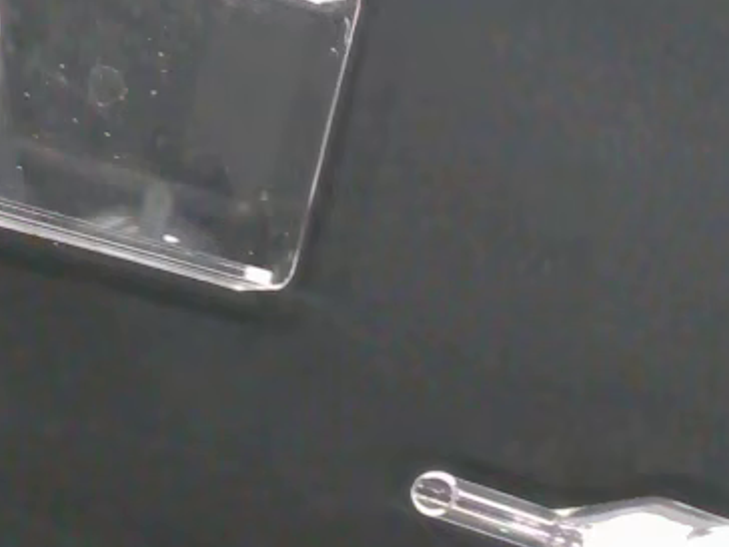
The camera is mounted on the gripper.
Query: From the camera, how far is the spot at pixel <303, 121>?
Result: It's roughly 346 mm from the lens.
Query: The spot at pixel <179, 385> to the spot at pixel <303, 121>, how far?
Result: About 84 mm apart.
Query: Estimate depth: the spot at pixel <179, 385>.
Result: About 319 mm from the camera.
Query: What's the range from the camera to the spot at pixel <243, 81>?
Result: Estimated at 346 mm.
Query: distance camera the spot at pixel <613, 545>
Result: Looks like 325 mm.
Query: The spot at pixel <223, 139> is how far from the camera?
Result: Roughly 339 mm.
